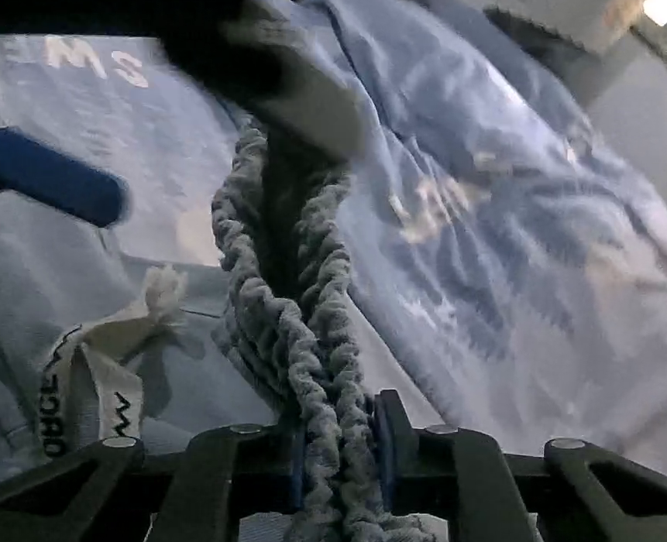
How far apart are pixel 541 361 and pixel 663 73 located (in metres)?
0.832

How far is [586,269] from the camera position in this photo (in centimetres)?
72.6

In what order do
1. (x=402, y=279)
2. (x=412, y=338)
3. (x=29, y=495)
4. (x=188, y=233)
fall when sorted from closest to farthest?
(x=29, y=495), (x=188, y=233), (x=412, y=338), (x=402, y=279)

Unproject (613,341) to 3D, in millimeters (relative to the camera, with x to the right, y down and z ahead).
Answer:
(358, 91, 678)

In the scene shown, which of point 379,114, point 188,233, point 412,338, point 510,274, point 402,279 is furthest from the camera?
point 379,114

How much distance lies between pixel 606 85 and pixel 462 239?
70.9cm

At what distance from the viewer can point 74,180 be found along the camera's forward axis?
171mm

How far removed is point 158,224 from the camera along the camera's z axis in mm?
422

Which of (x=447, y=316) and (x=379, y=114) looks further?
(x=379, y=114)

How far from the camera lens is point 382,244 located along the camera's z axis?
64.5 centimetres

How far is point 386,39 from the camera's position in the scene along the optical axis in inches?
36.84

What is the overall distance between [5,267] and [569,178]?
0.767 meters

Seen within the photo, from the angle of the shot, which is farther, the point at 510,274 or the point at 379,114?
the point at 379,114

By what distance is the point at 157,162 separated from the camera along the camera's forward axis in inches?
18.59

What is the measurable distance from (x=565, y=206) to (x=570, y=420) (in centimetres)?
31.8

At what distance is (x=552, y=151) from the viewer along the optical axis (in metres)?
0.855

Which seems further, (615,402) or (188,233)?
(615,402)

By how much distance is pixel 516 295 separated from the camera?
0.695 m

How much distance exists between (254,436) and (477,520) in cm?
4.4

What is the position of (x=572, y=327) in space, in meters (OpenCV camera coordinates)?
(0.299, 0.072, 0.684)

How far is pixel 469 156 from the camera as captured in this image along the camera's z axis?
820 mm

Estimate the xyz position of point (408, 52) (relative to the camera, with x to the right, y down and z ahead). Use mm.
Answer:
(125, -367, 919)

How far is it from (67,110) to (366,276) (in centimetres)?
31.5
